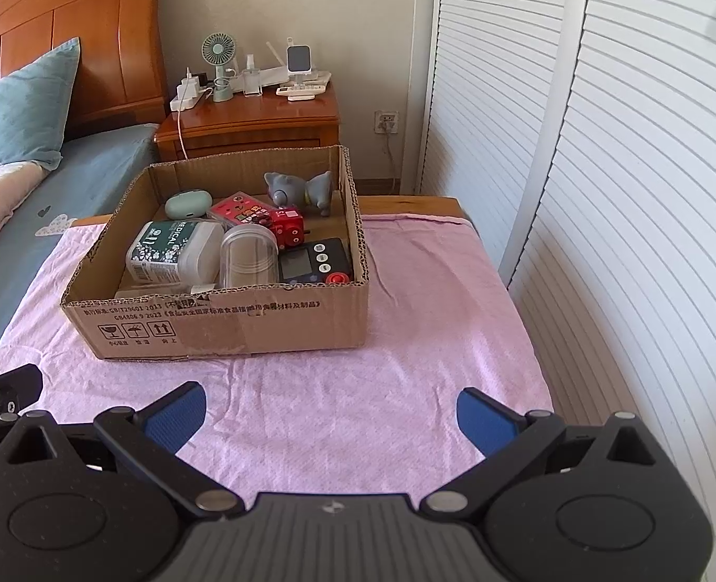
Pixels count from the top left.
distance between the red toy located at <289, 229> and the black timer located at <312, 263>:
41 millimeters.
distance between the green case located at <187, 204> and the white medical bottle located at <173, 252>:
128 millimeters.
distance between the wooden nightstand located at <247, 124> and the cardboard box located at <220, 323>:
744 millimeters.
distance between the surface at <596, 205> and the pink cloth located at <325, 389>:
428 millimeters.
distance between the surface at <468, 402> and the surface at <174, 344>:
255 millimeters.
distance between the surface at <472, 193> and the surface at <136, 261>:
853 millimeters.
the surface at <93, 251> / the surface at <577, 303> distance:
614 millimeters.
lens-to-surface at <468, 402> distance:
126 millimeters.
